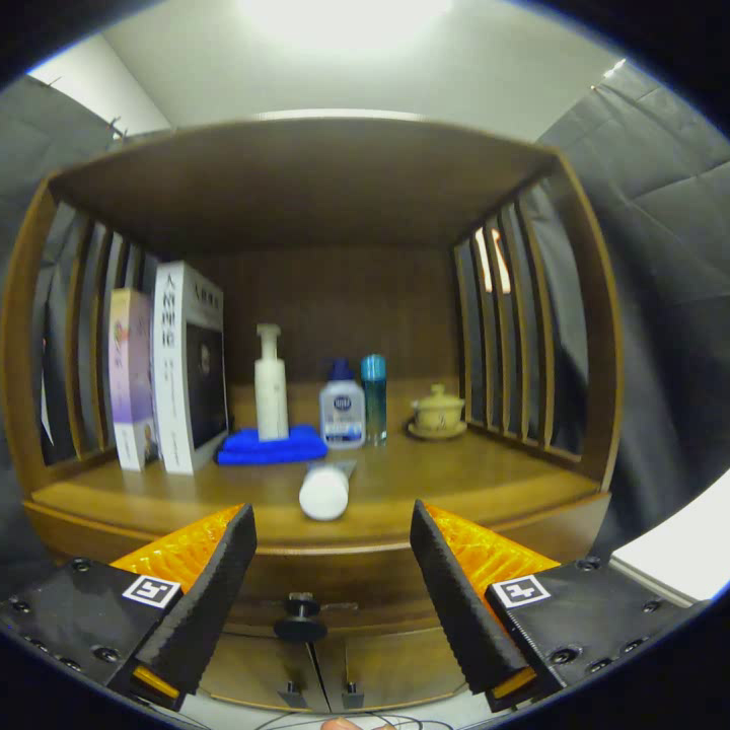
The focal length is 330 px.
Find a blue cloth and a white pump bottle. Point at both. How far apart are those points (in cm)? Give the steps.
Blue cloth: pixel (303, 447), depth ~ 35.8 cm
White pump bottle: pixel (272, 378), depth ~ 42.3 cm
Gap across the image ~ 9.9 cm
Depth gap = 42.3 - 35.8 = 6.5 cm
Straight-line distance = sqrt(gap across the image**2 + depth gap**2) = sqrt(9.9**2 + 6.5**2) = 11.8 cm
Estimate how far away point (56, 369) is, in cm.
27.5
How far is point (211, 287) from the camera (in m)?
0.442
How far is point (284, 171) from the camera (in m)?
0.302
